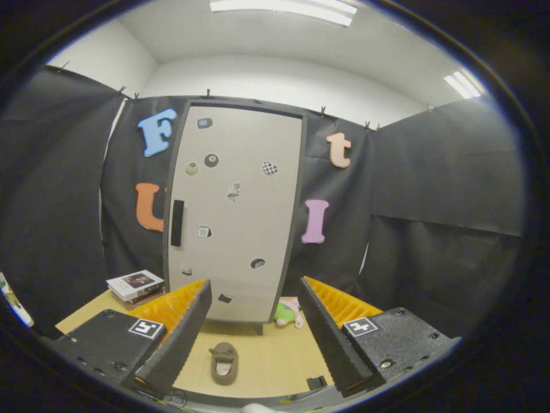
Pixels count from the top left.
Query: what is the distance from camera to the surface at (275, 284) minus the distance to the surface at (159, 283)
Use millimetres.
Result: -126 millimeters.
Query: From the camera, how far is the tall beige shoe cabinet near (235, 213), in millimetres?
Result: 537 millimeters.
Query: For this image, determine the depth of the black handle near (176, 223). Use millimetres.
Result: 499 millimeters.
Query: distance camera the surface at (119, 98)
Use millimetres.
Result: 695 millimeters.
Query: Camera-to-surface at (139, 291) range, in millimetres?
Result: 564 millimeters.
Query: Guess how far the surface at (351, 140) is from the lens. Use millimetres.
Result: 1160 millimeters.
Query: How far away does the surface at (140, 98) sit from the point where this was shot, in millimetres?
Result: 854 millimeters.
